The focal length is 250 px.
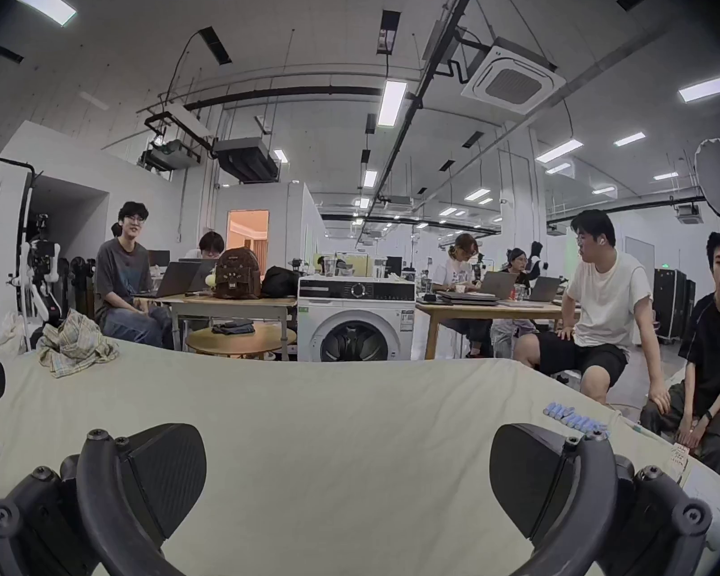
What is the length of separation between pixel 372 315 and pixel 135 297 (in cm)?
134.5

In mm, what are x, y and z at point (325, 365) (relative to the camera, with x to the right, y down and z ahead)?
(-115, 262, 826)

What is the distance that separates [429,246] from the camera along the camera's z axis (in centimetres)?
761.6

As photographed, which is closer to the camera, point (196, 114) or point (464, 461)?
point (464, 461)

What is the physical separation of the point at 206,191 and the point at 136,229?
4.968m

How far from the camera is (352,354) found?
4.245ft

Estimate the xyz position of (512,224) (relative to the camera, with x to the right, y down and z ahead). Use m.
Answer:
(3.839, -1.633, 5.592)

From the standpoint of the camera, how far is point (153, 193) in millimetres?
4108

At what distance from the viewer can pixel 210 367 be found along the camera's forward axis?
0.701 meters

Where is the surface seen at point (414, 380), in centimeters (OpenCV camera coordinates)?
(16.3, 27.3, 71.5)

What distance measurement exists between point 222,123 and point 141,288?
5.510 meters

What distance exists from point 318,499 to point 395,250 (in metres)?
7.661

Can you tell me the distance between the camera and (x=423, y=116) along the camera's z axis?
218.94 inches

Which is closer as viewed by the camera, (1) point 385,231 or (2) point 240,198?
(2) point 240,198

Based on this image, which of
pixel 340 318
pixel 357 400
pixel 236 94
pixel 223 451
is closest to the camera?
pixel 223 451

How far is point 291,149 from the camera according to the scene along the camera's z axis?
6.453 m

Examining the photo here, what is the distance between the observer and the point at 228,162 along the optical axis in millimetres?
4542

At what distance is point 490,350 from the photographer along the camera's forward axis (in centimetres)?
204.3

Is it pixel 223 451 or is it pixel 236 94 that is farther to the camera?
pixel 236 94

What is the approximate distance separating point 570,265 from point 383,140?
18.690 ft

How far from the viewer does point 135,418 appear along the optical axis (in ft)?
1.108

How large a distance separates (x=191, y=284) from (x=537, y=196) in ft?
23.890

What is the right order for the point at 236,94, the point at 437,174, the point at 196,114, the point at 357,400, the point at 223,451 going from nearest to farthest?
the point at 223,451, the point at 357,400, the point at 236,94, the point at 196,114, the point at 437,174
